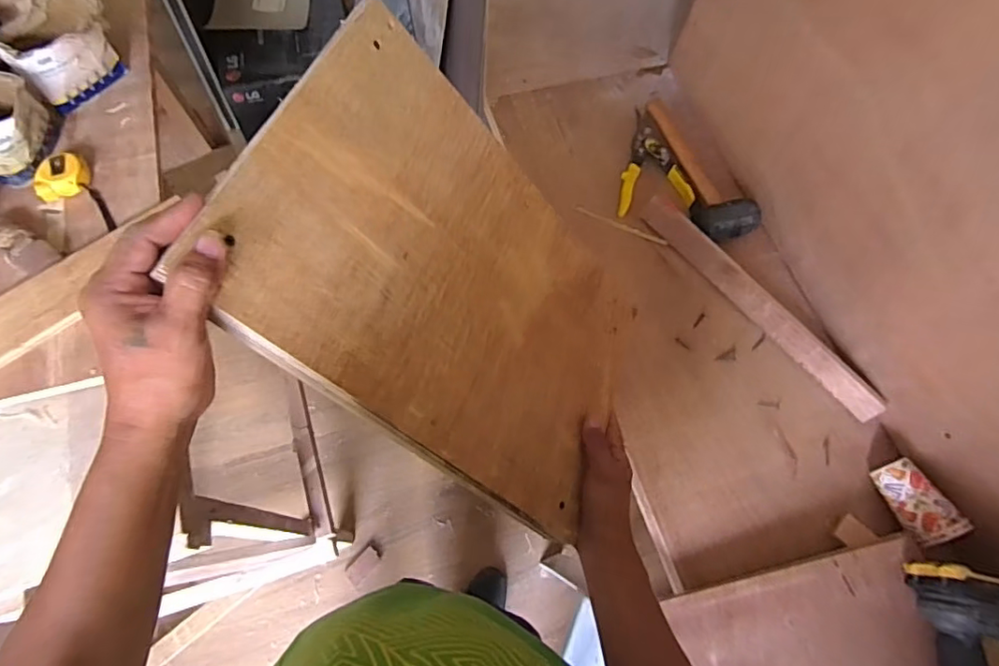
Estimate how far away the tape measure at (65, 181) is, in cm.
79.6
